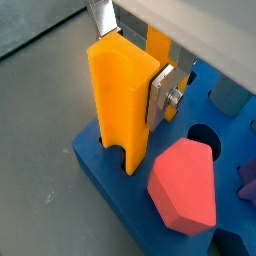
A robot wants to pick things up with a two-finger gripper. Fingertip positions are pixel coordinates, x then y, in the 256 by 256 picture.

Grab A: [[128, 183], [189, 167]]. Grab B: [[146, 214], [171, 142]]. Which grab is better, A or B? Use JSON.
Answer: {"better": "B", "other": "finger_hits_object"}

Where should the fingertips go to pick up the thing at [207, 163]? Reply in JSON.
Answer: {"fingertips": [[148, 156], [213, 237]]}

